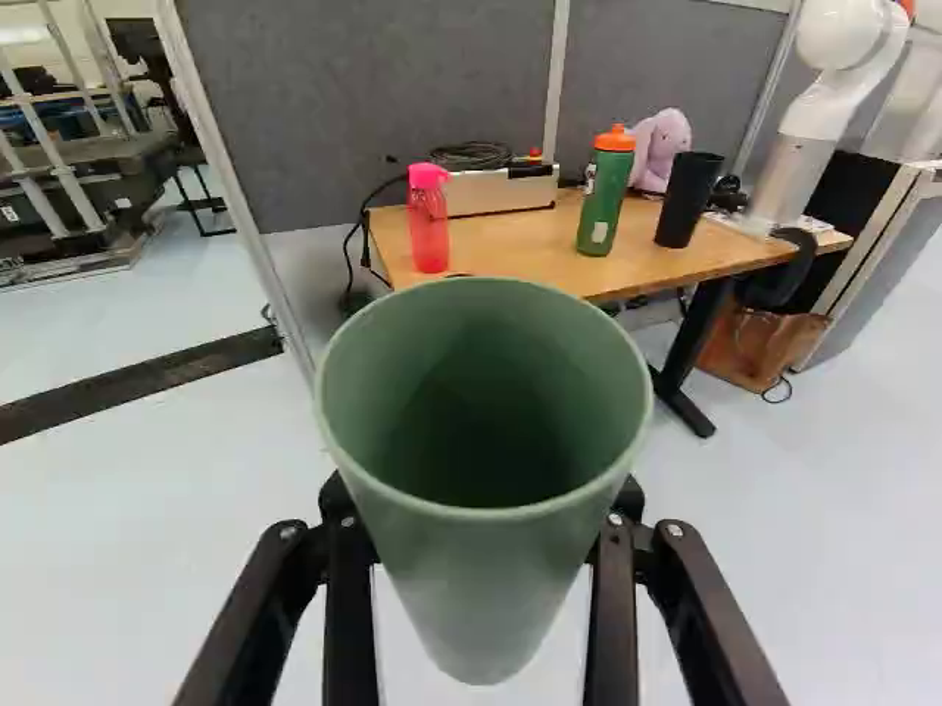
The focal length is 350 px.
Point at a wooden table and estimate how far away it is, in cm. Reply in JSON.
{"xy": [515, 259], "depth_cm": 70.0}
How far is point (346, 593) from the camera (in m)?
0.099
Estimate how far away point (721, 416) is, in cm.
135.4
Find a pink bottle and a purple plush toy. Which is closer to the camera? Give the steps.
Pink bottle: pixel (429, 221), depth ≈ 60.1 cm
Purple plush toy: pixel (658, 146), depth ≈ 94.3 cm
Comparison: 60.1 < 94.3
Answer: pink bottle
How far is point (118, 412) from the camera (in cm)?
132.4
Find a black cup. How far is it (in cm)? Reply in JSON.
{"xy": [688, 203], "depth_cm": 69.5}
